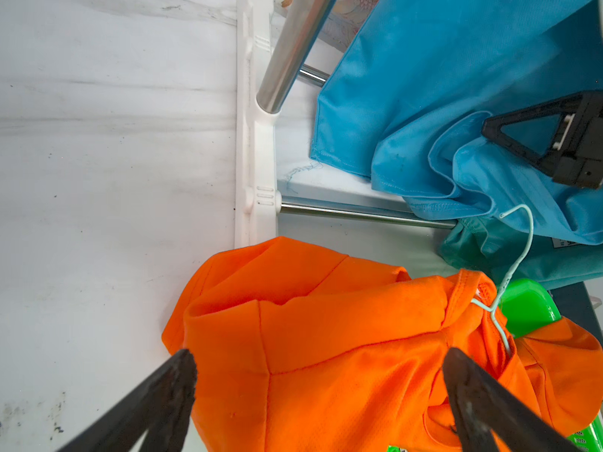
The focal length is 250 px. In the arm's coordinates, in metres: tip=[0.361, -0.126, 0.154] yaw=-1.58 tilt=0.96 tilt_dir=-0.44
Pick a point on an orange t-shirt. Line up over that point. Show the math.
Orange t-shirt: pixel (317, 338)
Spot straight below the gripper: (293, 357)
Gap right in the picture ≈ 0.013 m
Gap up in the picture ≈ 0.007 m
Picture right, in the arm's axes = (cos(yaw), sin(yaw)) = (cos(-1.58), sin(-1.58)) = (-0.009, -1.000)
Picture up, in the arm's axes = (-sin(yaw), cos(yaw)) = (1.000, -0.009)
Move = gap right × picture right + gap up × picture up = 0.013 × (-0.009, -1.000) + 0.007 × (1.000, -0.009) = (0.007, -0.013) m
New position = tip + move = (0.361, -0.126) + (0.007, -0.013) = (0.368, -0.139) m
Length of the move = √(0.007² + (-0.013)²) = 0.015 m
Lined up already (within 0.02 m)? 0.015 < 0.02, so yes
